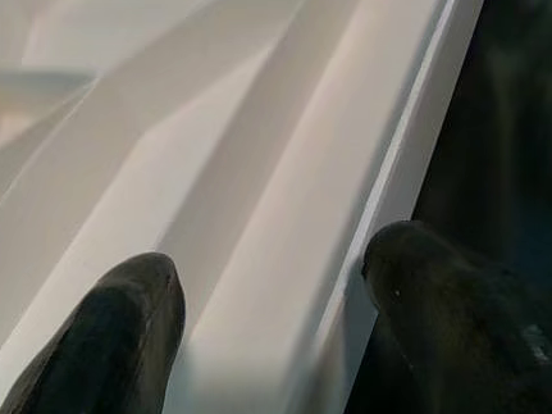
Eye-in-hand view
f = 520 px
<question>Is the camera more than 30 centimeters away from the spot at 492,45? True or false?</question>
<answer>false</answer>
<question>Tell me how far into the scene the spot at 411,205 sits, measured from the camera.</question>
<answer>14.1 centimeters</answer>
<question>Pick the nearer of the spot at 357,360 and the spot at 5,51.</question>
<answer>the spot at 357,360</answer>
